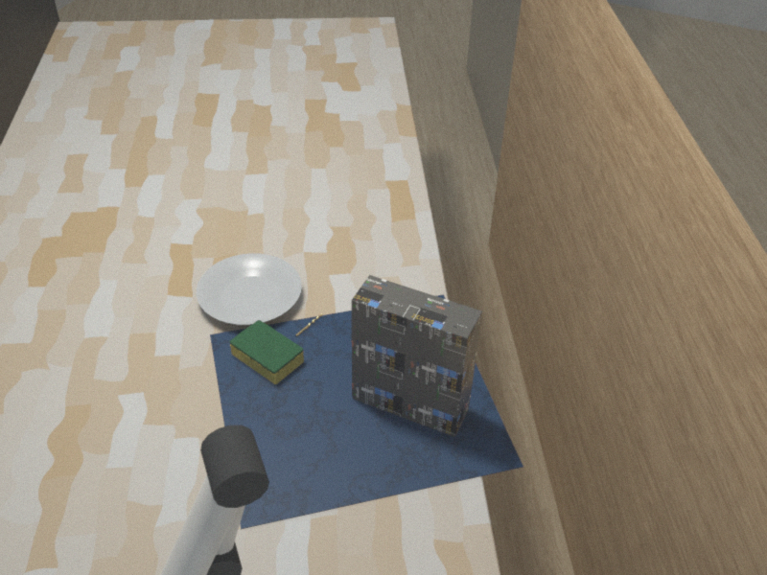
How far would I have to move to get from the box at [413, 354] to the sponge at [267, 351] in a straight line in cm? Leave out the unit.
28
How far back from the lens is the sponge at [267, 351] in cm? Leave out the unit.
133
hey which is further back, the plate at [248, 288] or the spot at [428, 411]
plate at [248, 288]
